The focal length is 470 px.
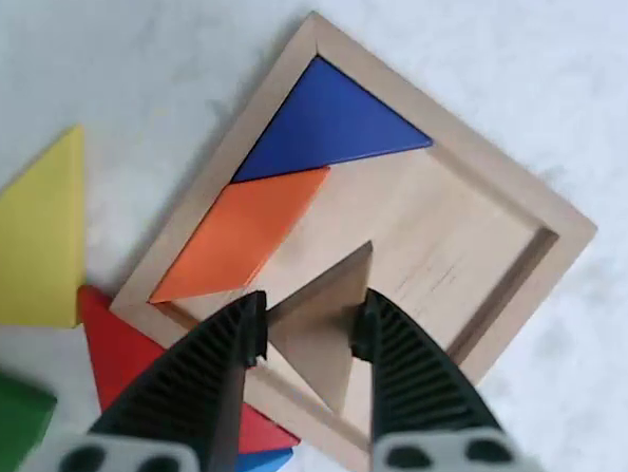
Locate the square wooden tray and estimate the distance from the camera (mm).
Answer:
(516, 256), 171 mm

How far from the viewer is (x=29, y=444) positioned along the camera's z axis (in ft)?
0.56

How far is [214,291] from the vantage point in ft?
0.55

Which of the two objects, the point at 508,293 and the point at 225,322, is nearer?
the point at 225,322

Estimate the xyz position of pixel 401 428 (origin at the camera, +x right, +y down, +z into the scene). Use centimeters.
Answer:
(1.5, 3.3, 8.2)

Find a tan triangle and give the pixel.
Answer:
(321, 318)

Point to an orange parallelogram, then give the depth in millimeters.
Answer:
[243, 236], 163 millimeters

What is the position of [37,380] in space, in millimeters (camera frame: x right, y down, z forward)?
(-100, 52, 174)

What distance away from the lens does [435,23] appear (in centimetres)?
15.8

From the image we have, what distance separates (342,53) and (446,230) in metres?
0.07

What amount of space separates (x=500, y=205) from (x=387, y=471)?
0.396 ft

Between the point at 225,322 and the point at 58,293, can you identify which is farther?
the point at 58,293

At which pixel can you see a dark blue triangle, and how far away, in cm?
(328, 123), 15.8 cm

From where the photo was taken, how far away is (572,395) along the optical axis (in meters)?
0.18

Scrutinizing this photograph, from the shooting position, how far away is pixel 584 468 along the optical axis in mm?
189

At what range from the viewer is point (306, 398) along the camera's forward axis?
0.583ft

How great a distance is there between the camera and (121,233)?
16.4 cm

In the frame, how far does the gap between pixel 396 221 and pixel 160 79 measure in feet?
0.30

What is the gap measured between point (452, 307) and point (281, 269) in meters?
0.06

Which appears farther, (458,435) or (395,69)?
(395,69)

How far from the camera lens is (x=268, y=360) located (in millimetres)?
176
